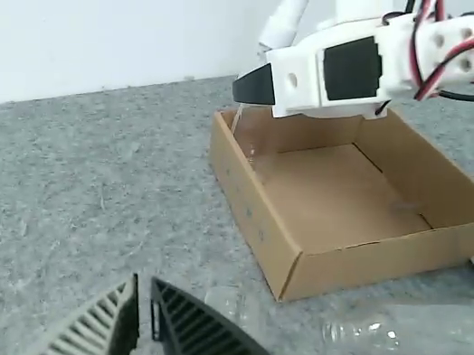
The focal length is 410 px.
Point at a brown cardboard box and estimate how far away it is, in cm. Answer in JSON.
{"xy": [348, 202], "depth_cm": 40.1}
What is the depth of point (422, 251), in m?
0.307
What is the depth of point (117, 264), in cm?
33.4
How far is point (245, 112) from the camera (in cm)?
39.7
